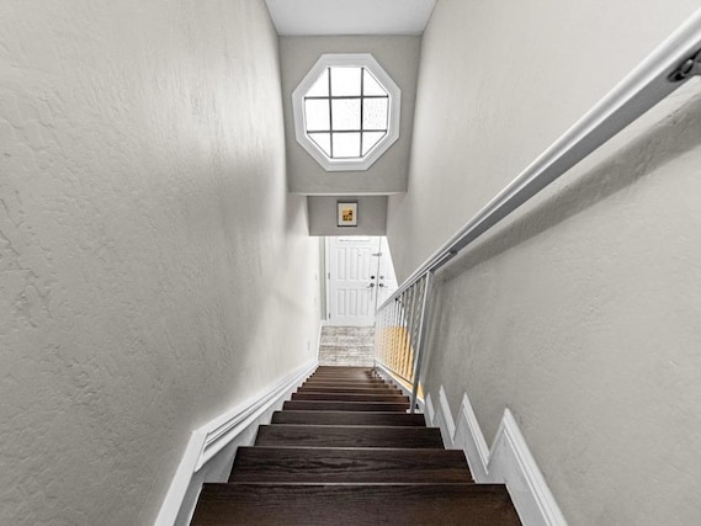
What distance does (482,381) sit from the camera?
3.73ft

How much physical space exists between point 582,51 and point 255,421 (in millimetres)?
1638

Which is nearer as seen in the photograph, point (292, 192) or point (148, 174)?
point (148, 174)

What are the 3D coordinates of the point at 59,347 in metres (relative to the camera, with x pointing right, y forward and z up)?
(-0.40, 0.48, -0.12)

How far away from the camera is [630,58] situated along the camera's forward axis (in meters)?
0.59

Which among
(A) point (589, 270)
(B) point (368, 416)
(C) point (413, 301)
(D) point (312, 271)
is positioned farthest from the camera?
(D) point (312, 271)

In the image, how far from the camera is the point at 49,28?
457 millimetres

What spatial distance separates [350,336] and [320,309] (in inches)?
26.9

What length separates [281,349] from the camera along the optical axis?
8.35ft

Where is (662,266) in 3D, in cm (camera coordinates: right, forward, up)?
(45, 51, -1)

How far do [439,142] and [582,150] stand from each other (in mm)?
1612

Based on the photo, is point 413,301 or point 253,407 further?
point 413,301

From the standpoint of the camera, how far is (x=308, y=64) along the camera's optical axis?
2.84m

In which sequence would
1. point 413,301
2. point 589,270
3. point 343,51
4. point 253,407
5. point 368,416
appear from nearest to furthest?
point 589,270 → point 253,407 → point 368,416 → point 413,301 → point 343,51

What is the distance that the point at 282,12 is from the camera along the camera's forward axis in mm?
2436

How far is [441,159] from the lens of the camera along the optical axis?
6.69ft

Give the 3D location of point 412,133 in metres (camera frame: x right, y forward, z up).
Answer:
(0.55, 3.17, 1.17)

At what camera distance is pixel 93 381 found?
548mm

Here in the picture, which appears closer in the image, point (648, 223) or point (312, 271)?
point (648, 223)

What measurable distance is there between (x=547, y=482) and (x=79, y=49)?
1173mm

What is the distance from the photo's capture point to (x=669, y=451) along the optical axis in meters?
0.50

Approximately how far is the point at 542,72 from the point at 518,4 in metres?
0.34

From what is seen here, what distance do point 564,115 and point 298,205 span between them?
10.2 ft
